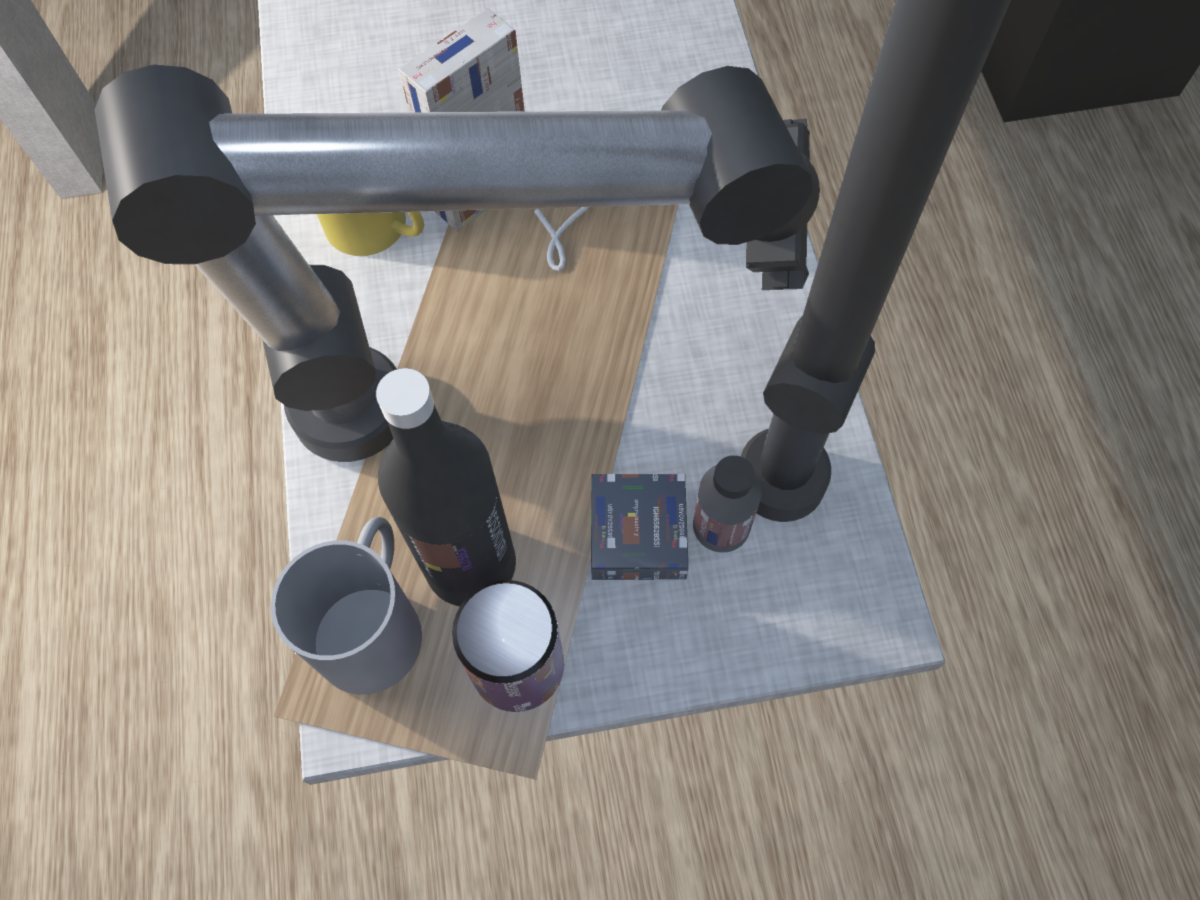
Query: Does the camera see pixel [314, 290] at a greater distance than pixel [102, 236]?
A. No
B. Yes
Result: A.
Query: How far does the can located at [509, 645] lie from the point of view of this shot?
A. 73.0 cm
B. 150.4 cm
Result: A.
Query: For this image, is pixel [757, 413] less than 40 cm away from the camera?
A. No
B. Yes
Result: A.
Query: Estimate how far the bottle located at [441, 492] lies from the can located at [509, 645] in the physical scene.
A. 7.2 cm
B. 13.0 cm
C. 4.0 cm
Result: B.
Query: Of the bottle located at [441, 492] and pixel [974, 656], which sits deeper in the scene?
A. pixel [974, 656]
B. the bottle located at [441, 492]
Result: A.
